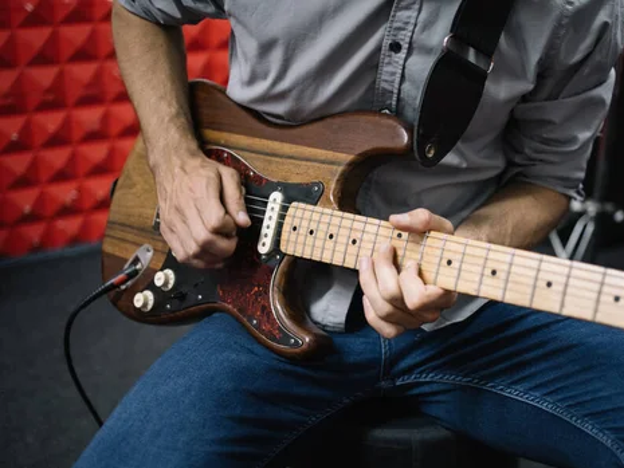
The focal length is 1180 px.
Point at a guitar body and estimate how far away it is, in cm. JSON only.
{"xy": [263, 174], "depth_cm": 119.0}
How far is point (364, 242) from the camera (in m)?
1.090
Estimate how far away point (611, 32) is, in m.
1.181
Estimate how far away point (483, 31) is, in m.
1.130
